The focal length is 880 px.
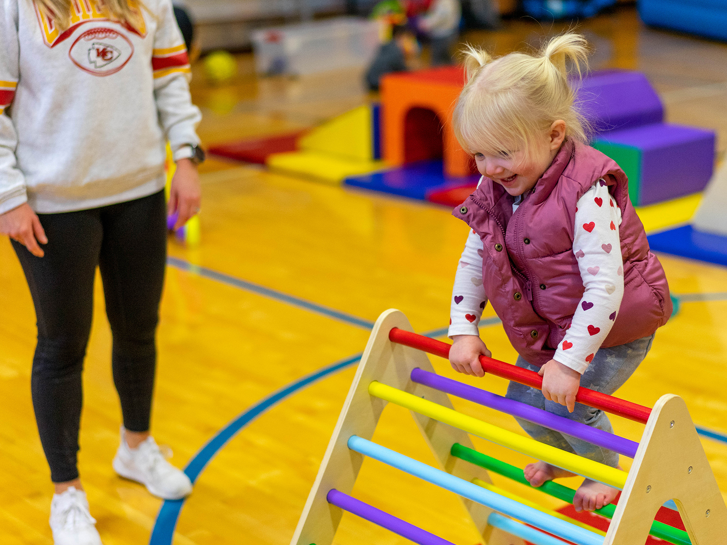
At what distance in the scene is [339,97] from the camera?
707 centimetres

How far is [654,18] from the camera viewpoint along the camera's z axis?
1060 cm

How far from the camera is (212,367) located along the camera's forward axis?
2.54 metres

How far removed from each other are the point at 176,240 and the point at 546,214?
8.93 feet

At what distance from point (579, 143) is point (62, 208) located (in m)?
0.92

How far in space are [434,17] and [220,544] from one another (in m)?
6.17

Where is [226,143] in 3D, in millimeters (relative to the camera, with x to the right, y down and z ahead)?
(-857, -806, 5477)

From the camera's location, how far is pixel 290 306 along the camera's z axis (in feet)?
9.79

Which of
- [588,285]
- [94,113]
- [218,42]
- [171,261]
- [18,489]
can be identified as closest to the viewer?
[588,285]

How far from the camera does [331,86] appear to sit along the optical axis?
7.62 m

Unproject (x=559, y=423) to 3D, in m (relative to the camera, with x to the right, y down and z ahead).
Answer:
(0.28, 0.21, 1.25)

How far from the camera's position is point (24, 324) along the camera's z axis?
2.88 meters

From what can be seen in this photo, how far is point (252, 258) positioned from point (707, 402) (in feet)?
6.12

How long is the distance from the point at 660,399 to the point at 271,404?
1.33 meters

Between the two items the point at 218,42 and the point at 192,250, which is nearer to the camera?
the point at 192,250

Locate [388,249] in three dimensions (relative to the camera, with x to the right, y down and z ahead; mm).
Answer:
(100, -92, 3531)

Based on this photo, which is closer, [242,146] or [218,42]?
[242,146]

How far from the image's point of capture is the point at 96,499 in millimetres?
1901

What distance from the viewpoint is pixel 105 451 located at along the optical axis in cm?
211

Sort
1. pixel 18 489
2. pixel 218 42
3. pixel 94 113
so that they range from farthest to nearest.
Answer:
pixel 218 42
pixel 18 489
pixel 94 113

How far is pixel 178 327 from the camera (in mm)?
2829

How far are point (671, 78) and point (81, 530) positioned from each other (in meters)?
6.94

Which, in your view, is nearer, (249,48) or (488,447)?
(488,447)
